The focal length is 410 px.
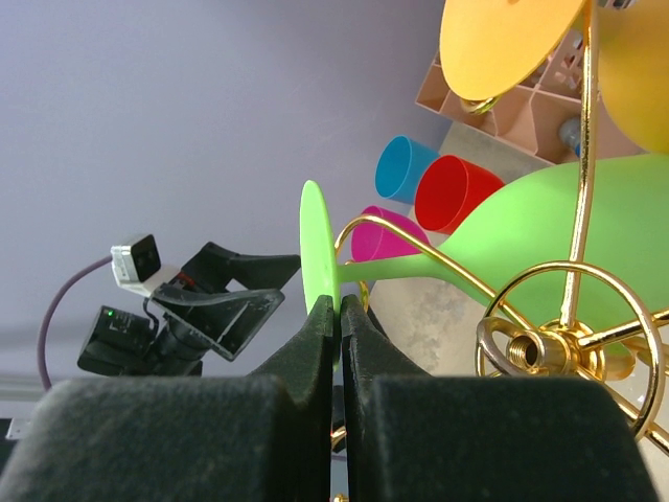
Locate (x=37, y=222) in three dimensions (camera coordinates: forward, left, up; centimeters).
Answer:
(63.9, 48.0, 5.4)

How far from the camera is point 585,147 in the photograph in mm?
118

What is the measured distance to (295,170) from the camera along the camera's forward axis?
72.0 cm

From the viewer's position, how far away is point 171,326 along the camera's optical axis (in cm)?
43.4

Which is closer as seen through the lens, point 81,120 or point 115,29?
point 115,29

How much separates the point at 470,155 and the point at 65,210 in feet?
2.13

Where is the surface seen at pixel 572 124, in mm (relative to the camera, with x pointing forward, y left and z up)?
(455, -259, 147)

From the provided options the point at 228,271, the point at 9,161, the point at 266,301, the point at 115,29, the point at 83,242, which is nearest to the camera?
the point at 266,301

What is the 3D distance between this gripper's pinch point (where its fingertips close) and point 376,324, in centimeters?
66.6

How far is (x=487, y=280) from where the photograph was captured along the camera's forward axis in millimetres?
161

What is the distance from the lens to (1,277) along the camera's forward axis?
664 mm

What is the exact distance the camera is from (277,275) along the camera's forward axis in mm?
465

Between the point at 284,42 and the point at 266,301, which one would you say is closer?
the point at 266,301

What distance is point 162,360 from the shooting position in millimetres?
453

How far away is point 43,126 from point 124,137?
0.10 meters

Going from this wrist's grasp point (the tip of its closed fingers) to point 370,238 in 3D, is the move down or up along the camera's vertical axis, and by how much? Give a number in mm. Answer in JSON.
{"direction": "up", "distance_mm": 41}

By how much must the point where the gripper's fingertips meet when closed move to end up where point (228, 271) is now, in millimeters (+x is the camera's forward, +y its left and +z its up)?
(324, 129, -1)

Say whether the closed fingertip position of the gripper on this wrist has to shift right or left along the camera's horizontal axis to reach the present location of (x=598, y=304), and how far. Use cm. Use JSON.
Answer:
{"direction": "right", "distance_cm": 9.6}

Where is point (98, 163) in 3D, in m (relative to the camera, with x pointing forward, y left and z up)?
(0.624, 0.373, 0.143)

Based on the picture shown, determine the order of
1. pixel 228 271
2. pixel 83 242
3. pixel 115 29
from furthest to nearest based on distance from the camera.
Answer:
pixel 83 242 → pixel 115 29 → pixel 228 271

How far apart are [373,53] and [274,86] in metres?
0.17

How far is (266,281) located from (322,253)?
1.100 ft

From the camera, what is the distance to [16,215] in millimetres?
626

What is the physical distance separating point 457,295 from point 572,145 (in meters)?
0.26

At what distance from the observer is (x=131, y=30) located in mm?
555

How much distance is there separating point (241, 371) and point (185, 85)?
59.3cm

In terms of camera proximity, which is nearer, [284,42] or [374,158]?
[284,42]
